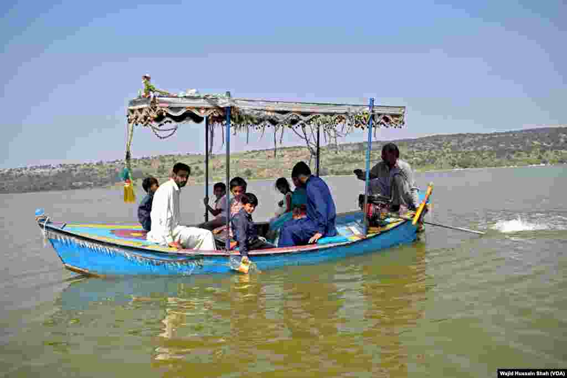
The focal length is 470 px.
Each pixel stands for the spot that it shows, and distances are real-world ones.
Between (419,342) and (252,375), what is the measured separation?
6.05 ft

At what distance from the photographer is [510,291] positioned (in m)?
6.58

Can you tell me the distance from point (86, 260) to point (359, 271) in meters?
4.46

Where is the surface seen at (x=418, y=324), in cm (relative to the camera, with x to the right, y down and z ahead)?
(159, 159, 555)

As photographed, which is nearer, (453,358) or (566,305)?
(453,358)

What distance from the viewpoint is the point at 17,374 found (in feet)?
15.7

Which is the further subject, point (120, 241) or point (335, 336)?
point (120, 241)

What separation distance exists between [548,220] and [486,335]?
9.34 metres

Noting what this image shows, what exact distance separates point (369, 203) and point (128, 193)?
4.53 m

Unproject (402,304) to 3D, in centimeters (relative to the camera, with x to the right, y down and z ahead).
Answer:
(159, 153, 627)

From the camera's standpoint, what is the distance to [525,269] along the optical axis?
7711mm

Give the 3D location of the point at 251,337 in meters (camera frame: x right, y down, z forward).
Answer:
(-0.37, 1.70, 5.39)

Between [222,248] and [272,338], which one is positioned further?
[222,248]

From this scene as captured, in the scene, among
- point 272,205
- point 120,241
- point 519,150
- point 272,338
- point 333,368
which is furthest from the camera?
point 519,150

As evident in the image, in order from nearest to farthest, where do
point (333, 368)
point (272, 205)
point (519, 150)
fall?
point (333, 368)
point (272, 205)
point (519, 150)

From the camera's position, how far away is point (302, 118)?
8.41 meters

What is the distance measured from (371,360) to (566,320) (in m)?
2.48

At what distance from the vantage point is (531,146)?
54.9m

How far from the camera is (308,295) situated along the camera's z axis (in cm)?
689

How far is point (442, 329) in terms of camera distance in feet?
17.6

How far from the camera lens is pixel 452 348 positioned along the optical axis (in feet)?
15.9

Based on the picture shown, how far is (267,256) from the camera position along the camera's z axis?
25.8 ft

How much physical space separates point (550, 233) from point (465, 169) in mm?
38870
